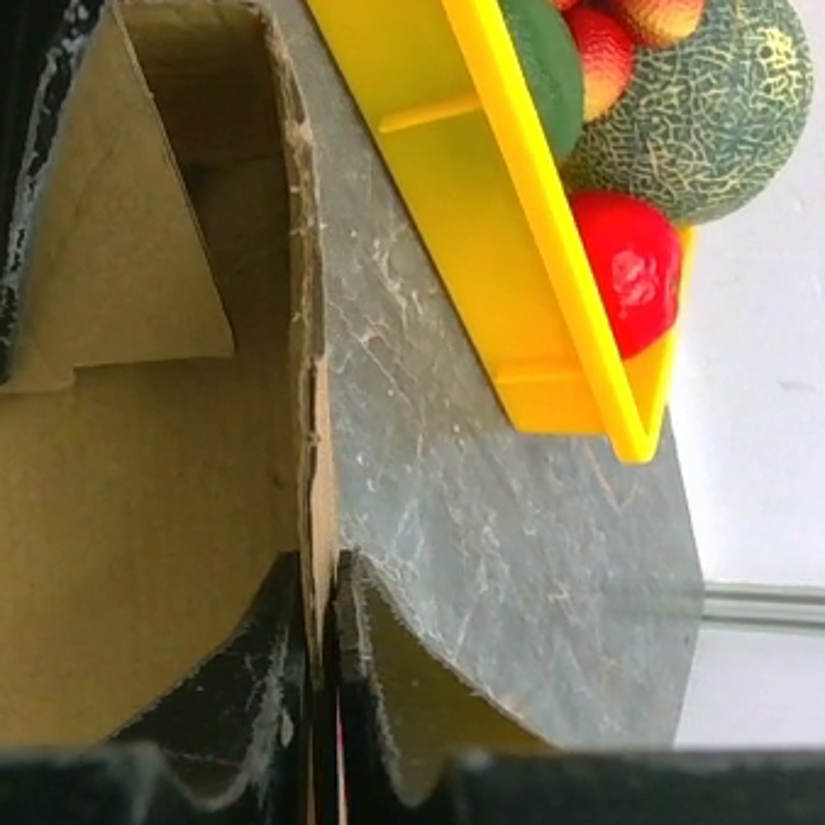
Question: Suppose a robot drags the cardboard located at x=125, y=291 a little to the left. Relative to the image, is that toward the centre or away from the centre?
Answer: away from the centre

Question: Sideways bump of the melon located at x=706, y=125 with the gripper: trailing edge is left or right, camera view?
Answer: left

